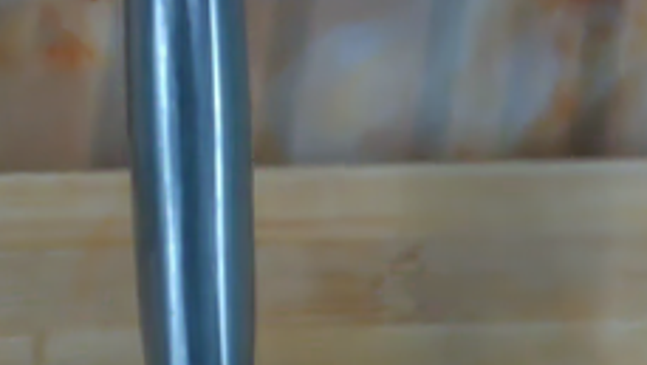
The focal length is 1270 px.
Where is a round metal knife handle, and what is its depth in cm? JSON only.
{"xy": [187, 12], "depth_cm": 15.9}
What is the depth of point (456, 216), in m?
0.31
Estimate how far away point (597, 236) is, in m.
0.31
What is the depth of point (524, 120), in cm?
33.1
